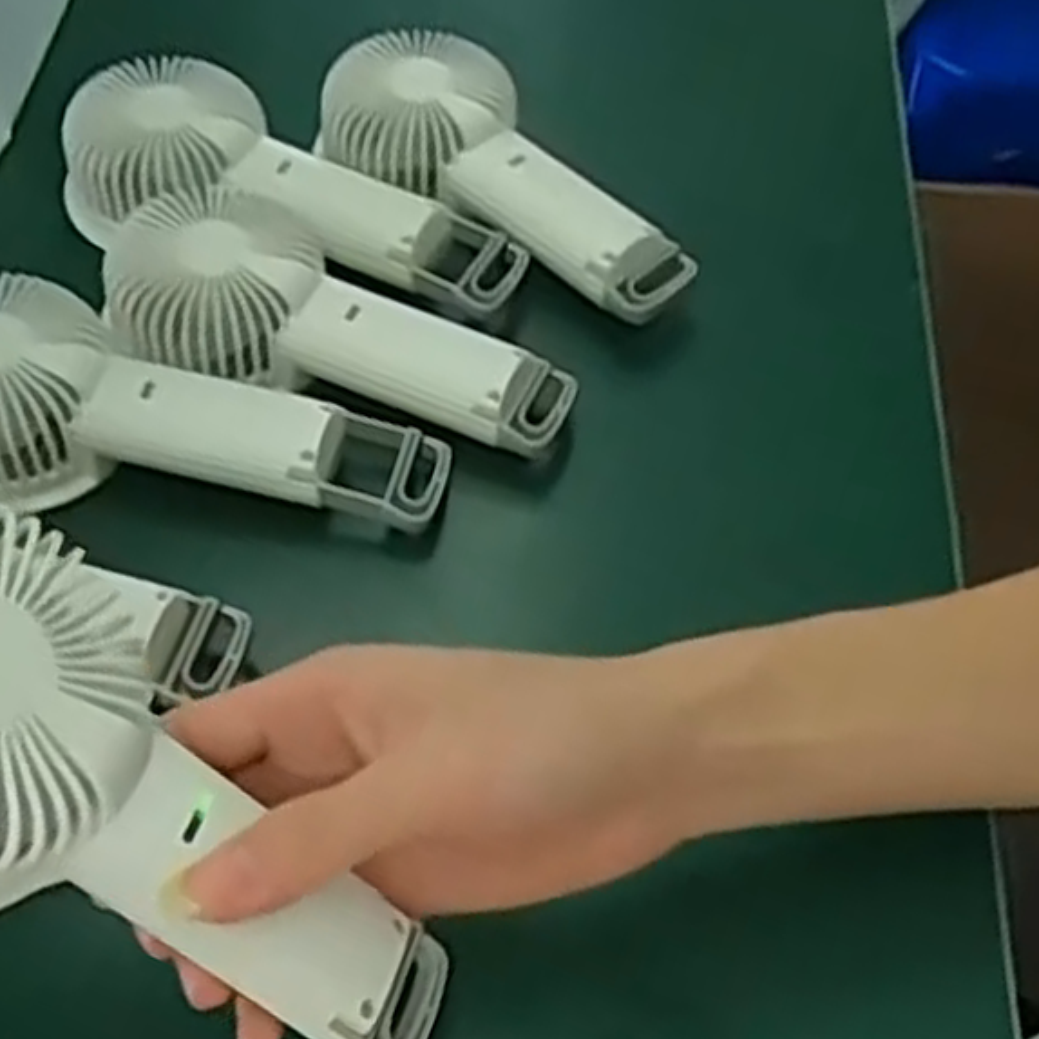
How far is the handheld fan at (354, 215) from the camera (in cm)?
51.4
